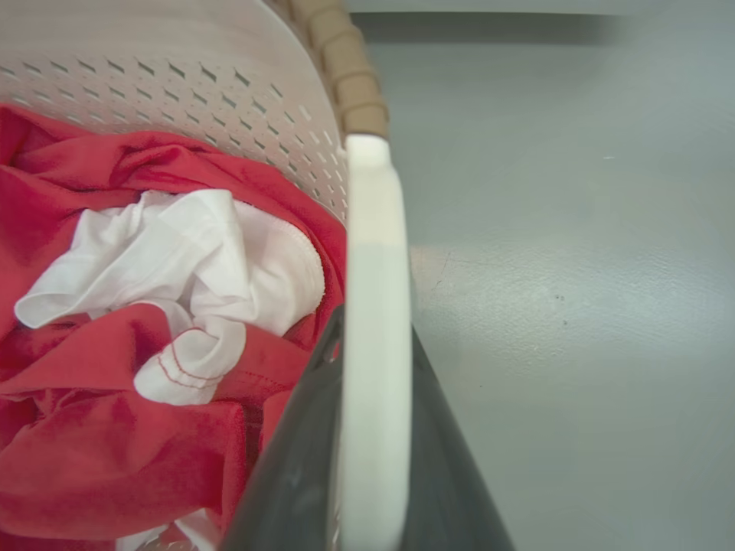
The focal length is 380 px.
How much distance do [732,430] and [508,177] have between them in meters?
0.178

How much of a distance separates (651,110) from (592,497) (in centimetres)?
21.0

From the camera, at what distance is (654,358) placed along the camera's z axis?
0.189 m

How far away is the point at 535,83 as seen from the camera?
0.215 m

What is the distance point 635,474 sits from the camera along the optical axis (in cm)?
18.4

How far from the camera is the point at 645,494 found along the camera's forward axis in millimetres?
182

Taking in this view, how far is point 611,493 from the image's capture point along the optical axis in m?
0.184

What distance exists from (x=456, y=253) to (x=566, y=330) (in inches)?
2.90

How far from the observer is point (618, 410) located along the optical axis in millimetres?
190

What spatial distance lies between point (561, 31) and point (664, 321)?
16.9 centimetres

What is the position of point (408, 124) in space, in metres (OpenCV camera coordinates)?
(0.024, -0.088, 0.226)

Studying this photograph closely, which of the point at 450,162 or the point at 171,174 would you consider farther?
the point at 450,162

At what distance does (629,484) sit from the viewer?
184 millimetres

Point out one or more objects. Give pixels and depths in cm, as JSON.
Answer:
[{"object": "floor", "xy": [570, 303], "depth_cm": 20.1}]

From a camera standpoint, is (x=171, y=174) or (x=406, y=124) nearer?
(x=171, y=174)

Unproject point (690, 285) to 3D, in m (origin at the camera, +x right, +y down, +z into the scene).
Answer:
(0.169, 0.005, 0.188)

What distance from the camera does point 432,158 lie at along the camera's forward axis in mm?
222
